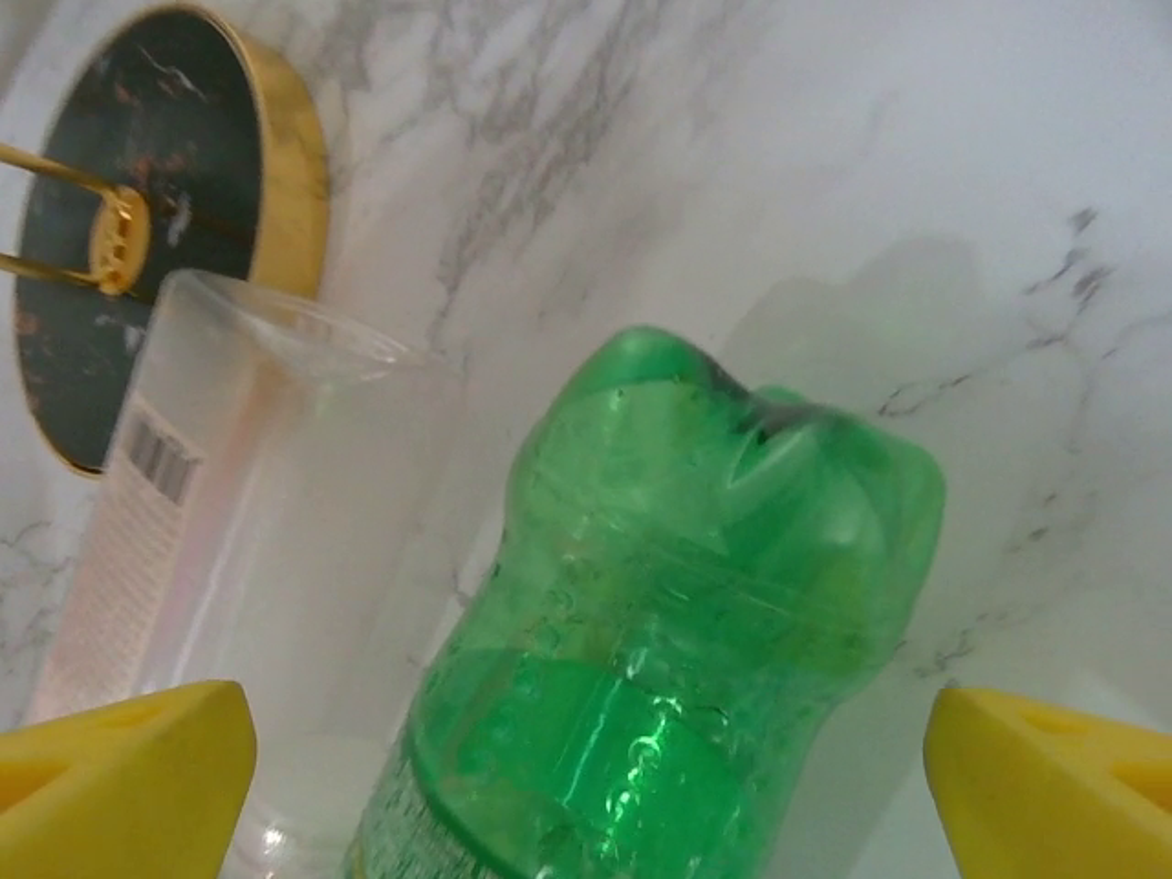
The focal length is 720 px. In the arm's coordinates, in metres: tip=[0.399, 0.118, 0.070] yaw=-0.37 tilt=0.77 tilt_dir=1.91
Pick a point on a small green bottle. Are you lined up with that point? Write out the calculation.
Small green bottle: at (678, 605)
Going straight down, the gripper lands at: (590, 723)
Gap right in the image ≈ 0.013 m
Gap up in the image ≈ 0.016 m
Image right, in the arm's axes = (cos(yaw), sin(yaw)) = (cos(-0.37), sin(-0.37)) = (0.932, -0.362)
Image up, in the arm's axes = (-sin(yaw), cos(yaw)) = (0.362, 0.932)
Move = gap right × image right + gap up × image up = 0.013 × (0.932, -0.362) + 0.016 × (0.362, 0.932) = (0.018, 0.010) m
Goal = tip + move = (0.399, 0.118) + (0.018, 0.010) = (0.417, 0.128) m
Length of the move = √(0.018² + 0.010²) = 0.021 m
Lined up (within 0.02 m)? 0.021 ≥ 0.02, so no
